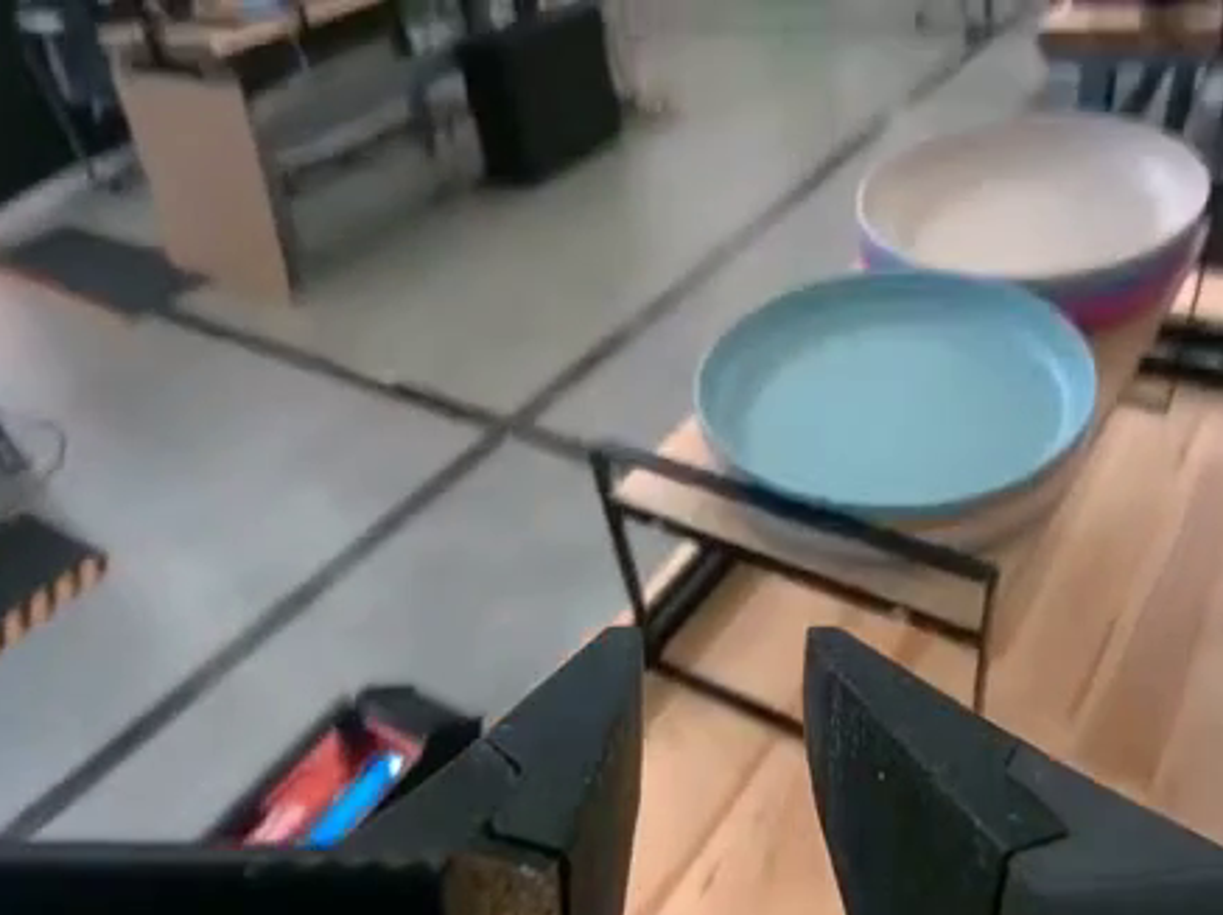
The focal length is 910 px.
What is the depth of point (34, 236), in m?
4.337
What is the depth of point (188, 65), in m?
3.025
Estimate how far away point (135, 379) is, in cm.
300.6
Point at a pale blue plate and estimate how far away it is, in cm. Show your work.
Location: (899, 387)
Edges: (698, 395), (1095, 395)
Size in pixels = 1095 - 698 = 397 px
Real size ≈ 18.4 cm
Depth = focal length × real size / size in pixels = 910 × 18.4 / 397 = 42.2 cm
